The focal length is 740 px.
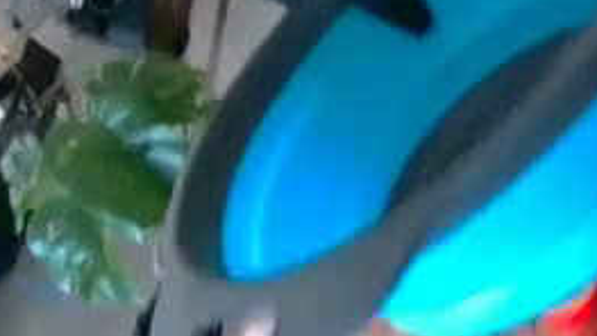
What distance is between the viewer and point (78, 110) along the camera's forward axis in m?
0.556

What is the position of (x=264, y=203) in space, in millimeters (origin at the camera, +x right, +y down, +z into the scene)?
(-12, 13, 283)

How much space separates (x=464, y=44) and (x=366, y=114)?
0.050 metres

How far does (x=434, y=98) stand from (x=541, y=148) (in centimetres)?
16.3

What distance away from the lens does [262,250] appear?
265 mm

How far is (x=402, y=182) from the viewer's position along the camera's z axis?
0.296 meters

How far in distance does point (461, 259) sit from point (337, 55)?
15.3 centimetres

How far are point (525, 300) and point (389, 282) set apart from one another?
2.50 inches

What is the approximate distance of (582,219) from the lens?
17.5 cm

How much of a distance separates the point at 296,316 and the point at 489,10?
182 mm

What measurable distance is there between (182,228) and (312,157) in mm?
66

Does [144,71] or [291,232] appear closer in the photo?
[291,232]

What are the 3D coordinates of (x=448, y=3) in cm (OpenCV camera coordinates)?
(6.1, -6.7, 30.4)

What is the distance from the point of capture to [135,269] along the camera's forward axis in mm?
552

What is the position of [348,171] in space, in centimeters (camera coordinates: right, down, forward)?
(2.0, 0.1, 29.7)

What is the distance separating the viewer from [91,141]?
20.73 inches

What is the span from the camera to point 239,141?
299mm

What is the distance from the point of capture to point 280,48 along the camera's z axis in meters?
0.312

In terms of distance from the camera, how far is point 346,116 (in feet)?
1.005
